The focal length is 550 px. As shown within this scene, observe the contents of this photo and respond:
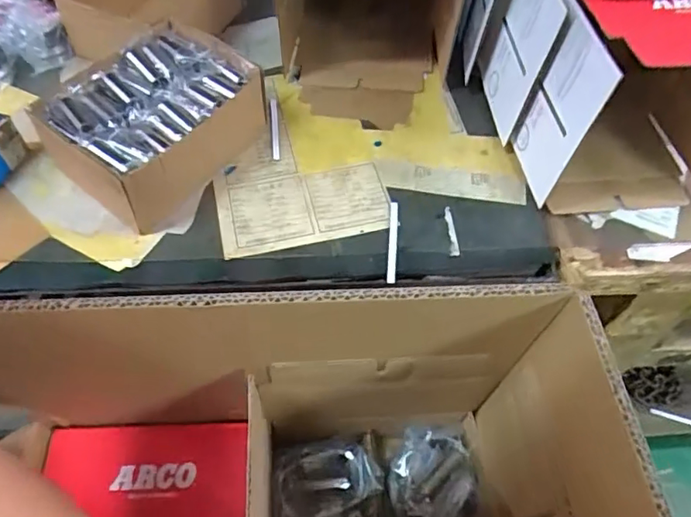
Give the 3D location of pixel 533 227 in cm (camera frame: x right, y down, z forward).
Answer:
(18.6, -3.1, 55.8)

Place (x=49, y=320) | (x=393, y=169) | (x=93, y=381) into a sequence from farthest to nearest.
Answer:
(x=393, y=169) > (x=93, y=381) > (x=49, y=320)

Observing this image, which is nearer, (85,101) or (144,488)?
(144,488)

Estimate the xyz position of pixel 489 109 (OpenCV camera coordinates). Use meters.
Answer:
(0.163, -0.170, 0.625)

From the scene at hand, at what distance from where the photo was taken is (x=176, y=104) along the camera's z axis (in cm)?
54.1

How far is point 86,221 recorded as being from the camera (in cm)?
54.1

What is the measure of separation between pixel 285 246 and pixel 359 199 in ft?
0.309

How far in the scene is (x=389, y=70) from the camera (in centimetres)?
67.3

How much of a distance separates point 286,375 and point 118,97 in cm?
35.0

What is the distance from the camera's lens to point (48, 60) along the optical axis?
672 mm

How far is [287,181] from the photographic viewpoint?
1.888 ft

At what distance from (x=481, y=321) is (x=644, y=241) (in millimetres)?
316

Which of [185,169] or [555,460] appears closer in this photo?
[555,460]

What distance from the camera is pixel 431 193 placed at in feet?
1.901

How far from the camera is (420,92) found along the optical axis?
649mm

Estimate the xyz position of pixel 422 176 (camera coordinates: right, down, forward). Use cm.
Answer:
(8.1, -8.7, 58.3)

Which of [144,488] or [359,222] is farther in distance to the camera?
[359,222]

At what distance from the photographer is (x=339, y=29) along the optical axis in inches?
28.67

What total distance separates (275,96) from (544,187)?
0.334 m

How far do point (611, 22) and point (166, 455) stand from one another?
503 mm

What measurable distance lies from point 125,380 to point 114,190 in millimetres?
199

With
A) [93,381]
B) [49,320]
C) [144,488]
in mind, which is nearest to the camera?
[49,320]

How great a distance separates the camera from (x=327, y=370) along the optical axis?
1.249 ft
